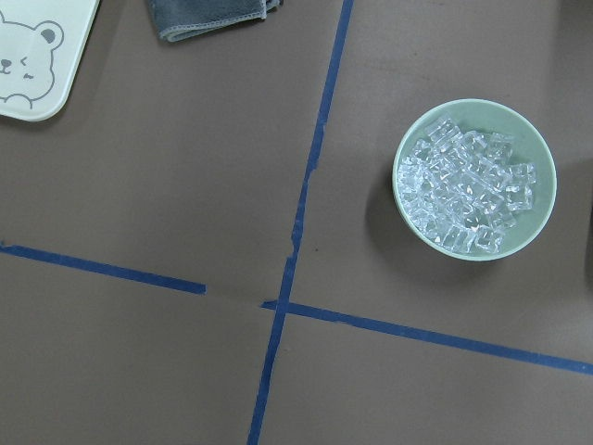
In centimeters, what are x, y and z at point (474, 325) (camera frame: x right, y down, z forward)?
(16.4, 9.7, 39.7)

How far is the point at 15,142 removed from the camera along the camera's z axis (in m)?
0.41

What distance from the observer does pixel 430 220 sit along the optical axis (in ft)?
1.21

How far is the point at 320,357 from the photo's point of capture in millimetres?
392

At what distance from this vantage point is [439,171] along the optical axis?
0.38m

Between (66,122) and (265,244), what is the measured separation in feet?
0.74

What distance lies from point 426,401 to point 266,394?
0.15 metres

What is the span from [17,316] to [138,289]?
11.3 cm

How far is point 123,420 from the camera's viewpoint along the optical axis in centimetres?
38.3

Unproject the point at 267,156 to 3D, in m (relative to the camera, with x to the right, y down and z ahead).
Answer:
(-0.029, -0.062, 0.411)

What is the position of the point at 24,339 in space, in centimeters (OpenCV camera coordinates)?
(-24.9, 10.8, 39.0)

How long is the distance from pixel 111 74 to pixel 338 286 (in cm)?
30.0

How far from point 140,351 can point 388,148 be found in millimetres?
299

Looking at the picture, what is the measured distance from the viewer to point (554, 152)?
0.42 metres

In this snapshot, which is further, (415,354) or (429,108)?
(429,108)

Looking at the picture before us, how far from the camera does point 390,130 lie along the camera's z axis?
41.5 cm

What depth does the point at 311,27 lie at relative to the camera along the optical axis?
425mm

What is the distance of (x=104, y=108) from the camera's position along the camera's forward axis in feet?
1.36

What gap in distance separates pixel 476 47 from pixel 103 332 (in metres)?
0.45
